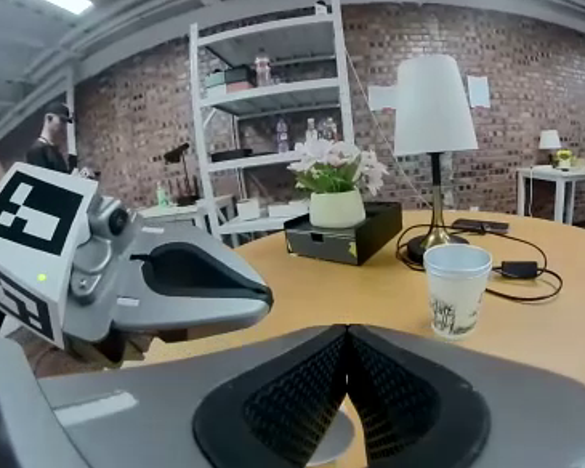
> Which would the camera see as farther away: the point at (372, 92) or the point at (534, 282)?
point at (372, 92)
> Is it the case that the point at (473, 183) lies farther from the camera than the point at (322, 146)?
Yes
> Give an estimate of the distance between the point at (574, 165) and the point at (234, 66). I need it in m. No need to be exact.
3.3
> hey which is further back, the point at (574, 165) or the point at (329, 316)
point at (574, 165)
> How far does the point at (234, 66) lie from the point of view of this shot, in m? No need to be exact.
1.8
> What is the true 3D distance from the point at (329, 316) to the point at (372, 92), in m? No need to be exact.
1.9
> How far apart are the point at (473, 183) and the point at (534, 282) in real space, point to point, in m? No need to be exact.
2.0
